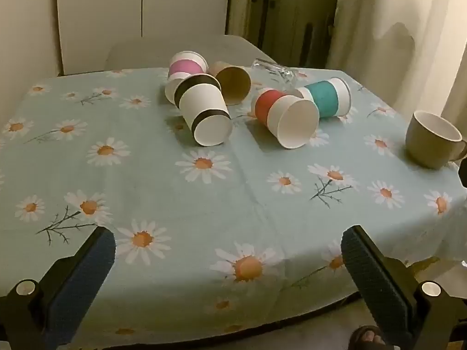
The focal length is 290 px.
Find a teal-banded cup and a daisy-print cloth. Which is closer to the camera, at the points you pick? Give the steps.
Teal-banded cup: pixel (332, 95), depth ≈ 44.6 cm
Daisy-print cloth: pixel (227, 236), depth ≈ 26.8 cm
Compare the depths: 26.8 < 44.6
Closer to the camera: daisy-print cloth
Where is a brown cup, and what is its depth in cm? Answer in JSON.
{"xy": [434, 142], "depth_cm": 35.9}
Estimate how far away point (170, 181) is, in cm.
32.3
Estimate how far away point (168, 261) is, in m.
0.237
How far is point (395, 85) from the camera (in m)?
1.025
